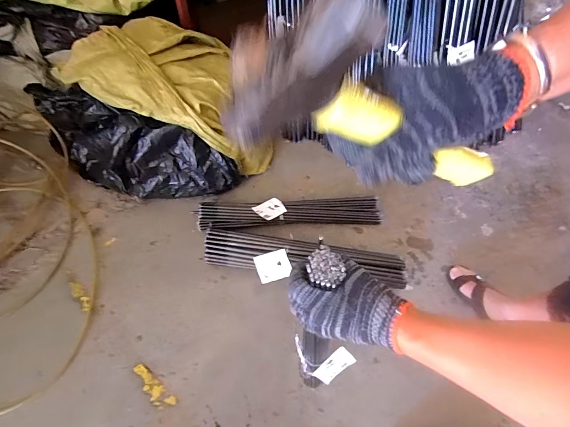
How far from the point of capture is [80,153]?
1.143 m

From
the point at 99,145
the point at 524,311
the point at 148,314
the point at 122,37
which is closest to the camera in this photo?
the point at 524,311

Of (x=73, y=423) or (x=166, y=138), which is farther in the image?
(x=166, y=138)

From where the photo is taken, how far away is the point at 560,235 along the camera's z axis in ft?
3.509

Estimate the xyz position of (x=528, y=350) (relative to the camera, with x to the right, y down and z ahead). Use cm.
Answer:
(17.1, 9.6, 23.3)

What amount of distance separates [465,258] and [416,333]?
838 mm

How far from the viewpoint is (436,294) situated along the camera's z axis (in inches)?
36.65

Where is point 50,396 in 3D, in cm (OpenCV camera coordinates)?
(-54.2, 42.4, 76.4)

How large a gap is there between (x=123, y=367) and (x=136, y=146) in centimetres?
63.6

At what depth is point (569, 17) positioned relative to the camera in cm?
22.3

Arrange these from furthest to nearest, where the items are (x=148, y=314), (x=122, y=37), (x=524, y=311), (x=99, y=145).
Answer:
(x=99, y=145), (x=122, y=37), (x=148, y=314), (x=524, y=311)

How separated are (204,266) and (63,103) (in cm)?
71.5

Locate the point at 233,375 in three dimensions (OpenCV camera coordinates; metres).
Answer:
(-0.126, 0.400, 0.814)

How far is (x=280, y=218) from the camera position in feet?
3.464

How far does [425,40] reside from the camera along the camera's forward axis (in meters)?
1.000

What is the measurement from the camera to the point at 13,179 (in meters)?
1.121

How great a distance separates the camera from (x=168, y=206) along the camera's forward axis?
109.8cm

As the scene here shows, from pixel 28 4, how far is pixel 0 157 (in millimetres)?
508

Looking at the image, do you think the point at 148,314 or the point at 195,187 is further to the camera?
the point at 195,187

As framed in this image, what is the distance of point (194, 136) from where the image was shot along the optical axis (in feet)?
3.285

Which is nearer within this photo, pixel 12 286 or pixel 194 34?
pixel 12 286

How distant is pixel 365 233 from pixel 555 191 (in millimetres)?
725

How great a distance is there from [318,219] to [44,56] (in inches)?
41.30
